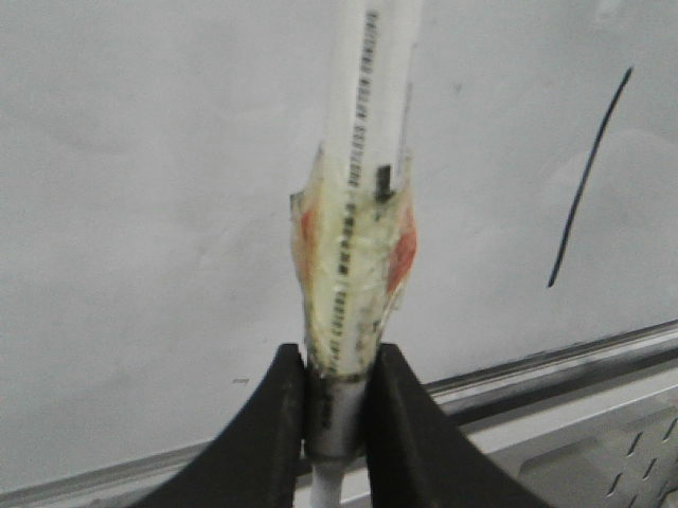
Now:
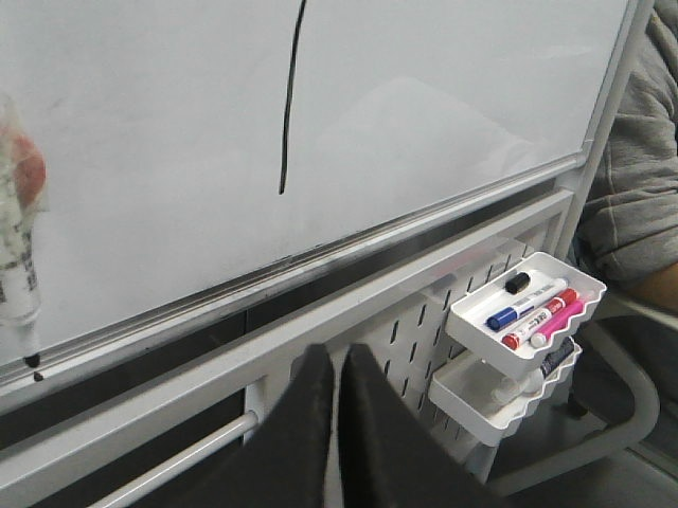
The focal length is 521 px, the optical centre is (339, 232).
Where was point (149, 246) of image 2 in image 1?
[415, 329]
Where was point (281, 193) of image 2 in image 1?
[549, 286]
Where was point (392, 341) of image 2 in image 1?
[629, 452]
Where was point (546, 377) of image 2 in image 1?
out of view
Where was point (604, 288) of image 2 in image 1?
out of view
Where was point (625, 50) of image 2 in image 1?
out of view
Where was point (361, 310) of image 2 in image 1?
[607, 419]
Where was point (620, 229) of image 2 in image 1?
out of view
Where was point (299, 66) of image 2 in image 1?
[599, 156]
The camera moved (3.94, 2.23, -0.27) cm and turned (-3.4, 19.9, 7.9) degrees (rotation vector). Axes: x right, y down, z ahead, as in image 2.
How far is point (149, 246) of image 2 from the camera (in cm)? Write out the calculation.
In image 1: (415, 329)
Lens distortion: small
Without the rotation = (415, 329) rotated by (3.4, -19.9, -7.9) degrees = (243, 299)
Parallax in x = 243 - 149 = 94 px
Pixels from centre = 243 - 339 = -96 px
Depth = (focal length · move right - pixels from centre · move ahead) / parallax = (521 · 3.94 - (-96) · (-0.27)) / 94 = (2052.74 - 25.92) / 94 = 2026.82 / 94 = 21.6 cm
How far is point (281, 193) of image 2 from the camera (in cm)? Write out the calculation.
In image 1: (549, 286)
Lens distortion: small
Without the rotation = (549, 286) rotated by (3.4, -19.9, -7.9) degrees = (361, 237)
Parallax in x = 361 - 281 = 80 px
Pixels from centre = 361 - 339 = 22 px
Depth = (focal length · move right - pixels from centre · move ahead) / parallax = (521 · 3.94 - 22 · (-0.27)) / 80 = (2052.74 - (-5.94)) / 80 = 2058.68 / 80 = 25.7 cm
